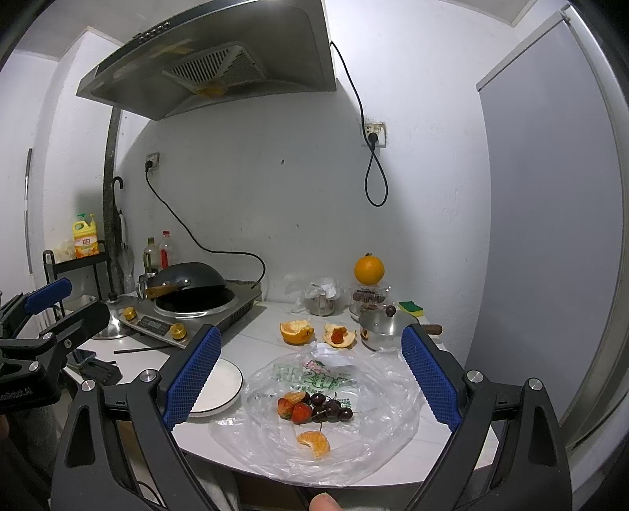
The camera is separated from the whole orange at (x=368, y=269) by 71.0 cm.
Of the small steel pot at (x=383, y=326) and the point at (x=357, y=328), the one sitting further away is the point at (x=357, y=328).
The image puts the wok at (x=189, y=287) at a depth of 68.1 cm.
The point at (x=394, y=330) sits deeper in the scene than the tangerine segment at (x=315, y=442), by 28.2 cm.
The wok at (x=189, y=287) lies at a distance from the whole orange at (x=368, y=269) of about 55.4 cm.
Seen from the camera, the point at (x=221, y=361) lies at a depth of 47.6 cm.
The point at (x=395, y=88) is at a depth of 72.7 cm.
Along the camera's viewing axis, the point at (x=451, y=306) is 83.4 cm out.
